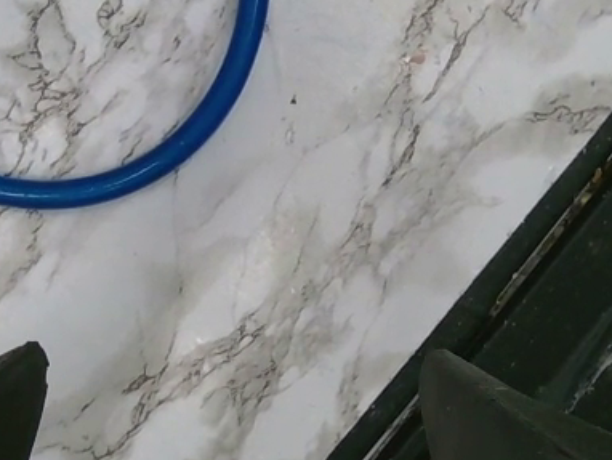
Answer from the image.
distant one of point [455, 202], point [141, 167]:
point [455, 202]
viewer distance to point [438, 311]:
30.8 centimeters
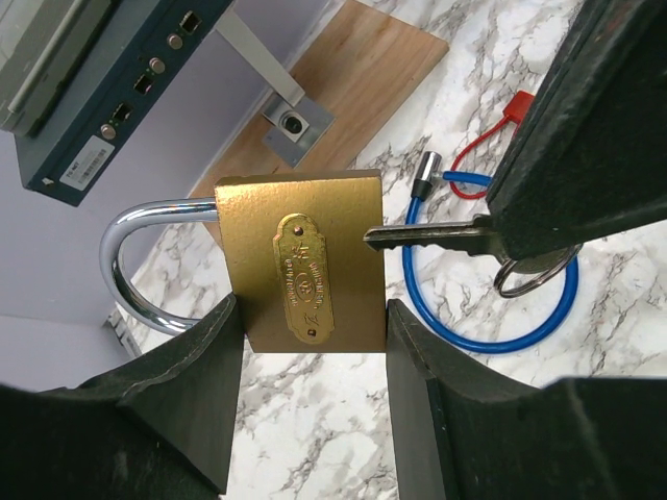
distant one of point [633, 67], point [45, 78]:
point [45, 78]
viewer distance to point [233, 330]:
11.1 centimeters
